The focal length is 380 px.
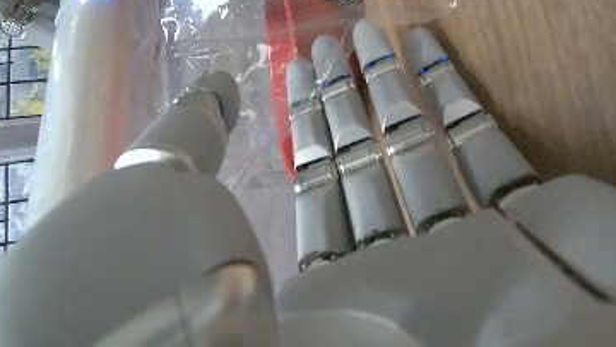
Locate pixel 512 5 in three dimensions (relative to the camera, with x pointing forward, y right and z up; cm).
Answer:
(12.0, 6.8, 5.2)

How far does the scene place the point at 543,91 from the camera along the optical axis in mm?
115

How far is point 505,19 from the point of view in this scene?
0.407ft

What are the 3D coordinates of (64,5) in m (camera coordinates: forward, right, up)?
(0.264, -0.166, 0.106)

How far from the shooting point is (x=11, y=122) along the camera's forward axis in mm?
607

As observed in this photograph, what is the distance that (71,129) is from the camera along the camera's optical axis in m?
0.23

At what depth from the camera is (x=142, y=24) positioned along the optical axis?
0.67 meters

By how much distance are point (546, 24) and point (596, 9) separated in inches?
0.64

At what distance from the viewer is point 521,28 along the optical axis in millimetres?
119

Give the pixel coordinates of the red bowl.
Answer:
[298, 16]

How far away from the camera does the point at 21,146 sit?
0.60 metres

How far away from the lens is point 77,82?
239mm

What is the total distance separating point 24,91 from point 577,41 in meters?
0.73

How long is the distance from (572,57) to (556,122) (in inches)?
0.73

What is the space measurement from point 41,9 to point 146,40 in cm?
39.3
